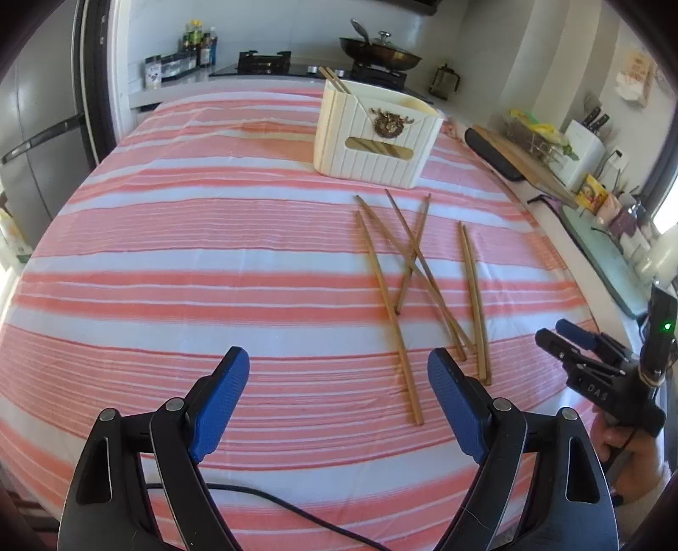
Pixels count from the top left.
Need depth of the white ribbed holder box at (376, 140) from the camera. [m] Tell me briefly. Estimated at 0.305 meters.
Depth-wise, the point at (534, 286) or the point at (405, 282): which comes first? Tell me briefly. It looks like the point at (405, 282) is nearer.
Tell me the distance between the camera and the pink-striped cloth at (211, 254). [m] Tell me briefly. It's roughly 0.227 meters from the lens.
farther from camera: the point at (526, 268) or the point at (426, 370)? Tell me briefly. The point at (526, 268), I'd say.
